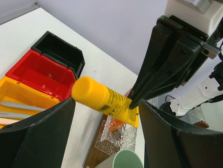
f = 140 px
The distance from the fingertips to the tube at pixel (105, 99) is 2 millimetres.
